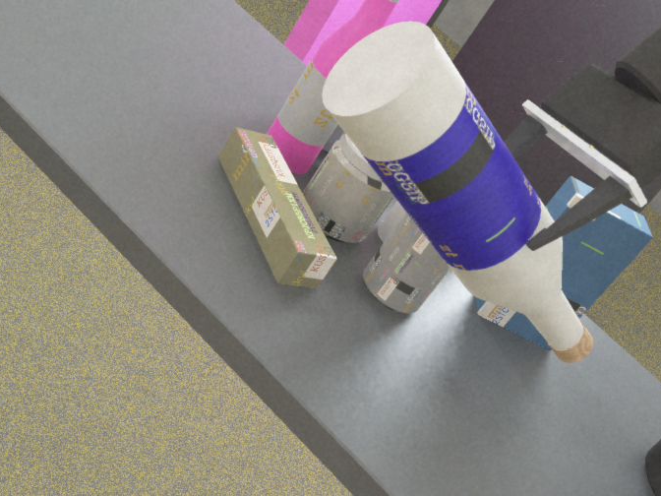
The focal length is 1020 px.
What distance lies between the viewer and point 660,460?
1.006 metres

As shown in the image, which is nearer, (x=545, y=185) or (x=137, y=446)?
(x=137, y=446)

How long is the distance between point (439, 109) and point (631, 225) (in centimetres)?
49.8

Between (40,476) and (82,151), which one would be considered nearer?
(82,151)

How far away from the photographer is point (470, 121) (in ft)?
1.985

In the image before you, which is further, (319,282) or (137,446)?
(137,446)

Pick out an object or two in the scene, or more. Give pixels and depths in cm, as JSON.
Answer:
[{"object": "box", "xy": [276, 210], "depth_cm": 95.3}, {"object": "jar", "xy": [346, 194], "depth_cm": 101.3}, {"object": "bottle", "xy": [453, 175], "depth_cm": 61.1}]

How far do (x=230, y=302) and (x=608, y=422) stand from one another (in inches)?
17.18

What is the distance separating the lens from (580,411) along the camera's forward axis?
1.048 m

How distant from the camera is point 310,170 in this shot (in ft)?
3.725

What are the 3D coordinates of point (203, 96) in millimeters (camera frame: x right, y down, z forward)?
(-142, -168, 1134)

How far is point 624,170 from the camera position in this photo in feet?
2.089

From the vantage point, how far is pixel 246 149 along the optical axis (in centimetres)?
101.0

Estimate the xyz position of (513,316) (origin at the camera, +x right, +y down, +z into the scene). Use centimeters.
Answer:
(19.5, 7.2, 108.6)

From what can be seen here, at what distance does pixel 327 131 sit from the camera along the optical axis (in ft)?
3.565

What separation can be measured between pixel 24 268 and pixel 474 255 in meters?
1.645

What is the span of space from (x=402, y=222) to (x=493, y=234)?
33.3cm

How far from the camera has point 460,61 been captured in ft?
8.688
